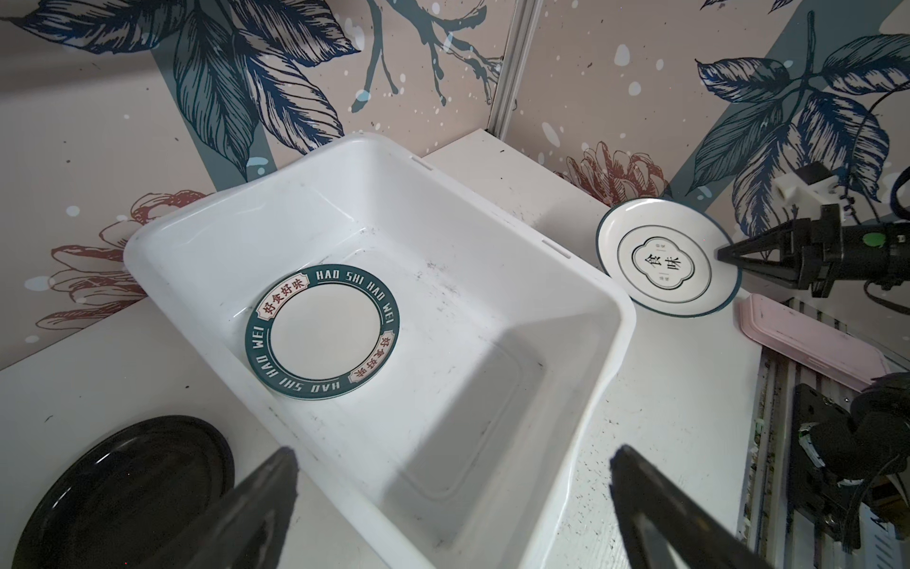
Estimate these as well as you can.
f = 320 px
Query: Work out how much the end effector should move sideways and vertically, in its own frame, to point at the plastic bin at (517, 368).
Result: right 93 millimetres, down 212 millimetres
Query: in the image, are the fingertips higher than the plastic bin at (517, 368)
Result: no
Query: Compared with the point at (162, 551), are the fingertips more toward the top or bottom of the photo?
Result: top
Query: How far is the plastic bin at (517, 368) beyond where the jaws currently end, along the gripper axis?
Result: 276 millimetres
